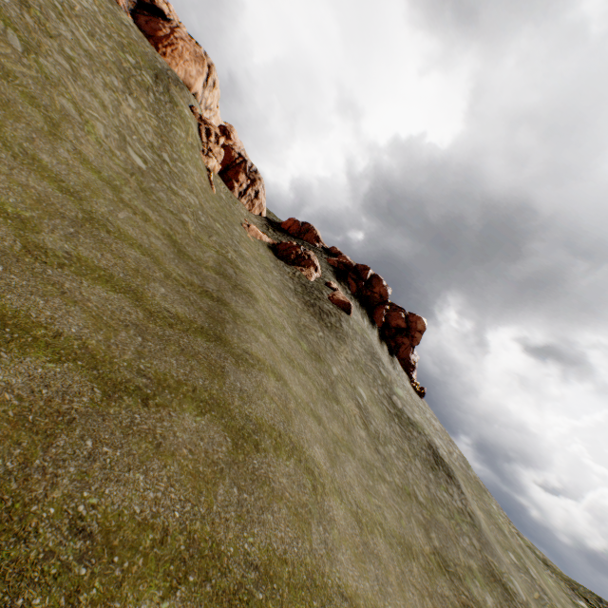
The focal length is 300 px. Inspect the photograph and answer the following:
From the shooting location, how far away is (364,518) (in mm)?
10883

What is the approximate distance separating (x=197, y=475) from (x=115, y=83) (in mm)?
24591

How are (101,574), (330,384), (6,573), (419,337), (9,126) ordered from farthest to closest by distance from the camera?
(419,337) > (330,384) > (9,126) > (101,574) > (6,573)

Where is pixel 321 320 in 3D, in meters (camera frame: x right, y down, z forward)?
(1.51, 1.43, 26.17)

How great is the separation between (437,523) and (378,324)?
2563 centimetres

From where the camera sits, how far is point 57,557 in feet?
12.4

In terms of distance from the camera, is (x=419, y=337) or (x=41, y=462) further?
(x=419, y=337)

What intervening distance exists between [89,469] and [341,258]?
41.2 m

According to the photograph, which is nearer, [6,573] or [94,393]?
[6,573]

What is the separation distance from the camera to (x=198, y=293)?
40.1 ft

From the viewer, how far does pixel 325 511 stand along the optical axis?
8.49 metres

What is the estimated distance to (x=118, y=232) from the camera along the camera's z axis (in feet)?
35.5

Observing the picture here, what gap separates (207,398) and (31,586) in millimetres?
4349

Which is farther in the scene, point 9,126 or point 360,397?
point 360,397

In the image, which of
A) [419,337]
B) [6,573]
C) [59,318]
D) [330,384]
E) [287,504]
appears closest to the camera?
[6,573]

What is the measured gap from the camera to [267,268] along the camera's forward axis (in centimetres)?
2619

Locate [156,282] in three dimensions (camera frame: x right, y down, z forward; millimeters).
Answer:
(-5072, -734, 10438)

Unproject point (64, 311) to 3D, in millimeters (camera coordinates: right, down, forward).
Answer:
(-5265, 156, 6672)

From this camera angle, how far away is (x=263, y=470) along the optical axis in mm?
7363

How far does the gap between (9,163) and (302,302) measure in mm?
19858

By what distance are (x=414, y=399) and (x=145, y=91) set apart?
41.8 m

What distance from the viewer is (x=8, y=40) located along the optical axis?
1197 cm

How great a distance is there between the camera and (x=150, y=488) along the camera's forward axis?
5.12 meters
